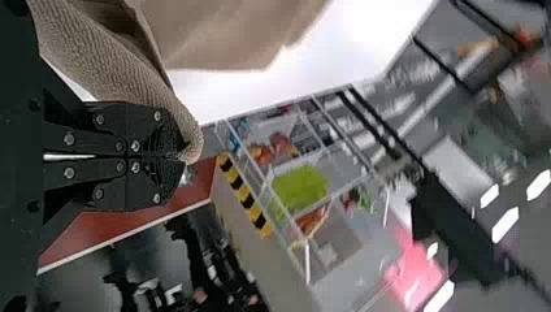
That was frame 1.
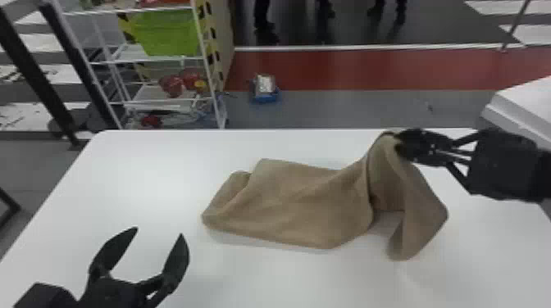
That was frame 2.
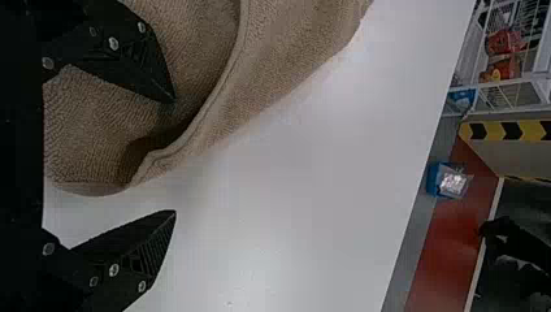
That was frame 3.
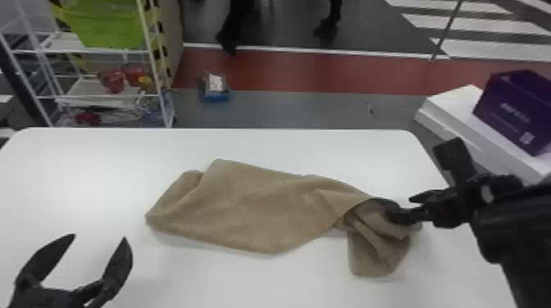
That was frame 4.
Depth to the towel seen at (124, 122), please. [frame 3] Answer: Depth: 0.18 meters.
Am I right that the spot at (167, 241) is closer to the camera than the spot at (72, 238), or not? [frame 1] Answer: No
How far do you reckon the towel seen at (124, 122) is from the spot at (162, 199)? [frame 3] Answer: Around 0.06 meters.
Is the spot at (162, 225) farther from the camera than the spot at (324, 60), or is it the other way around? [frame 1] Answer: It's the spot at (162, 225).
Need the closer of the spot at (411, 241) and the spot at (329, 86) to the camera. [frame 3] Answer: Closer: the spot at (329, 86)
